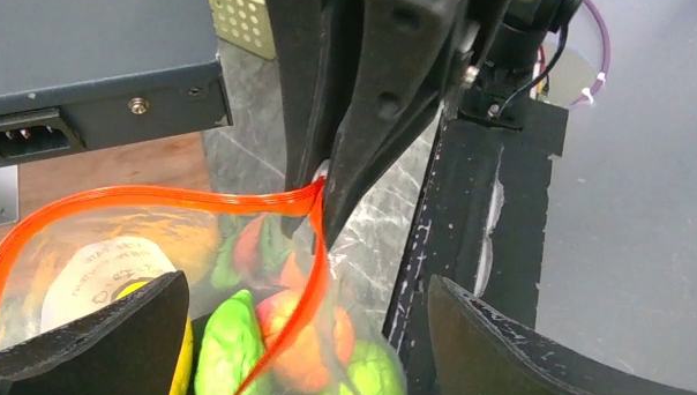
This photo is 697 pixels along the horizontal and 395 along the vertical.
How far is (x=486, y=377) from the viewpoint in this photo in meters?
0.094

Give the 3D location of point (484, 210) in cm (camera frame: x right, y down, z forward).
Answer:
(12.7, 1.3, 47.6)

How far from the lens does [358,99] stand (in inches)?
6.14

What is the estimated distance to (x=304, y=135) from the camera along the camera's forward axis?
0.173 m

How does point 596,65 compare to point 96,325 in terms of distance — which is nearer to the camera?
point 96,325

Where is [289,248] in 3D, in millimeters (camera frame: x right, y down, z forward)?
(-29, 25, 237)

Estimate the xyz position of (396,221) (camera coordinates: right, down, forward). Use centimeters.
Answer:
(4.4, 2.3, 46.9)

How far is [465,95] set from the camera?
538 mm

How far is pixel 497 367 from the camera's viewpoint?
0.291 ft

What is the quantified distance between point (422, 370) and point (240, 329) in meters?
0.186

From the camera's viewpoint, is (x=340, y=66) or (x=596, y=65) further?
(x=596, y=65)

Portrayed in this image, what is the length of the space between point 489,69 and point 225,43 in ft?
0.970

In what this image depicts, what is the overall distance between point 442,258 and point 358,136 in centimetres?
30.5

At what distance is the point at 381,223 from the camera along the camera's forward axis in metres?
0.466

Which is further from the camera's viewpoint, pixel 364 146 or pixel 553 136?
pixel 553 136

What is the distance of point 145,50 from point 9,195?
368mm

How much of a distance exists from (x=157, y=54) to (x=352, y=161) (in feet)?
0.238

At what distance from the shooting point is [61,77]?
0.154 meters

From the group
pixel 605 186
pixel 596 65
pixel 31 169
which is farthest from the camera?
pixel 596 65

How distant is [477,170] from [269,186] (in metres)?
0.204

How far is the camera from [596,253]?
461mm

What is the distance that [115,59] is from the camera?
159mm

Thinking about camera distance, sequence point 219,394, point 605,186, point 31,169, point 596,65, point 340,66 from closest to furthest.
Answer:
1. point 340,66
2. point 219,394
3. point 31,169
4. point 605,186
5. point 596,65
